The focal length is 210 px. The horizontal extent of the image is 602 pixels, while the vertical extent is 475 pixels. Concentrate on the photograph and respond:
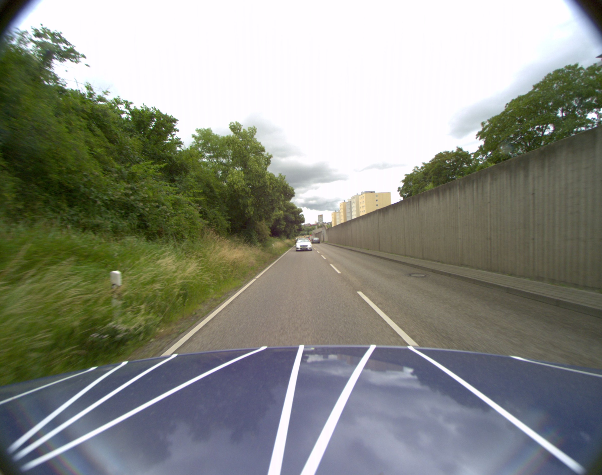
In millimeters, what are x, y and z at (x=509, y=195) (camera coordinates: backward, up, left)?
(-5923, 1254, -5805)

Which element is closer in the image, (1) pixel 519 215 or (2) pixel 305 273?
(1) pixel 519 215

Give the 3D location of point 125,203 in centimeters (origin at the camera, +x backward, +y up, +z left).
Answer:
(-670, 114, 561)

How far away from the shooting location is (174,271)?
16.8 feet

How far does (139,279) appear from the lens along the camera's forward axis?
13.9 ft

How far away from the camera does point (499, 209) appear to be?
20.5 feet

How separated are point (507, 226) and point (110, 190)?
1178 cm

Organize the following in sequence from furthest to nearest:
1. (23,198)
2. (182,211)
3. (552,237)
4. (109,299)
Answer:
1. (182,211)
2. (552,237)
3. (23,198)
4. (109,299)

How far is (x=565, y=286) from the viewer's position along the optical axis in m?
4.76

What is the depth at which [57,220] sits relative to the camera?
5324 millimetres

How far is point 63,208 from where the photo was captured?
5449 millimetres

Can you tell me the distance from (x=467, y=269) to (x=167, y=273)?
950 cm

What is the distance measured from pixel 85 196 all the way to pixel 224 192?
758cm

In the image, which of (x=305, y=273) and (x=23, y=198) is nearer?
(x=23, y=198)

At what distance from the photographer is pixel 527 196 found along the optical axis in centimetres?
544

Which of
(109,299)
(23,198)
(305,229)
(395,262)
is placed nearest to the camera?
(109,299)

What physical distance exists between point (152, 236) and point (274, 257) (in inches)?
426

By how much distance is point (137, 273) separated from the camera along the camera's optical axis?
447cm

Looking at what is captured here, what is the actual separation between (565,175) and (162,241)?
11192 mm

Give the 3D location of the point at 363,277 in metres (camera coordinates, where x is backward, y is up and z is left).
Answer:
(-8.50, -1.50, -2.46)

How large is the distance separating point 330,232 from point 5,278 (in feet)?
147

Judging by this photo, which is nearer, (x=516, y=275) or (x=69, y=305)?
(x=69, y=305)

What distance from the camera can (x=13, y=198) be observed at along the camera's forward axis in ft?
14.2
